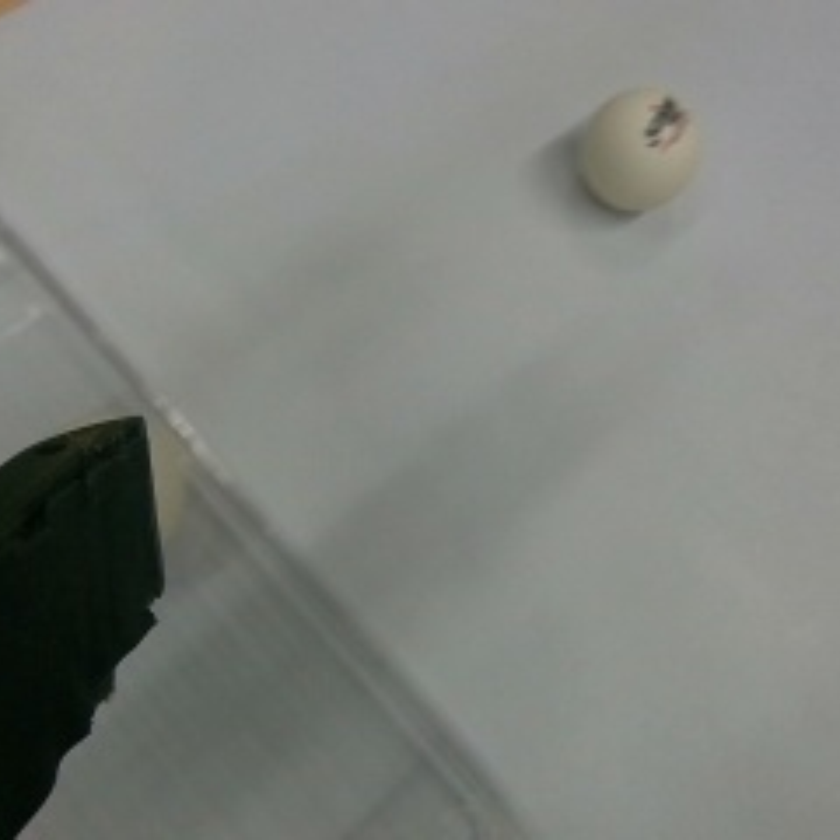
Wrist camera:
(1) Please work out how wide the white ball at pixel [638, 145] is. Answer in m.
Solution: That'd be about 0.037 metres.
